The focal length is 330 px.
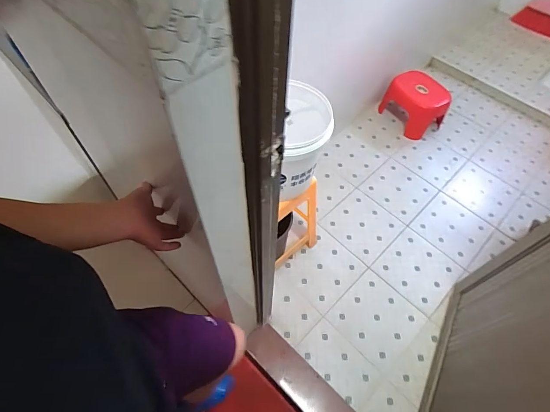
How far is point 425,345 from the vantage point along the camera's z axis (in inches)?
46.08

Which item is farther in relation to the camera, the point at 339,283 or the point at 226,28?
the point at 339,283

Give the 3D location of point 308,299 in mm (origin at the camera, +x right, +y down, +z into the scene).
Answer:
(130, 356, 1256)

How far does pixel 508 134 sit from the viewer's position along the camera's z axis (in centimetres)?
166.8

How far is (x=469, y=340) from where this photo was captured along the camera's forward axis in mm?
992

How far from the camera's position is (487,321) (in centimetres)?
95.2

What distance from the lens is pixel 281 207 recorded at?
997 mm

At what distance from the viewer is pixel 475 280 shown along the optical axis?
3.679ft

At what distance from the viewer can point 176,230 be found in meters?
0.60

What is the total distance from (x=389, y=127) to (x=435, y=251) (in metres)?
0.67

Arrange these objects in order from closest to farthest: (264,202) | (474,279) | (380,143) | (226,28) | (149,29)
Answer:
(149,29)
(226,28)
(264,202)
(474,279)
(380,143)

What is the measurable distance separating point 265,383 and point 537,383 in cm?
75.4

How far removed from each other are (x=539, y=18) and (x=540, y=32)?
2.95 inches

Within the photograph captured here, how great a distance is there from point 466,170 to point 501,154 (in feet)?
0.72

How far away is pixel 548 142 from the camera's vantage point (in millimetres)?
1618

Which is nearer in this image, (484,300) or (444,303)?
(484,300)

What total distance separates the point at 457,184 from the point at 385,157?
0.34 m

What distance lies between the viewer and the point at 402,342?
117.5 cm

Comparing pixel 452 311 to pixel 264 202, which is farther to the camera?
pixel 452 311

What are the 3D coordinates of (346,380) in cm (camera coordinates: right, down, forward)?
(24.4, 59.1, 111.7)

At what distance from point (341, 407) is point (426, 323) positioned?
0.44 m

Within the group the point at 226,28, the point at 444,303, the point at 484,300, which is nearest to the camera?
the point at 226,28

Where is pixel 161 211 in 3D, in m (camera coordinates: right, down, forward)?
(-0.212, 0.011, 0.620)
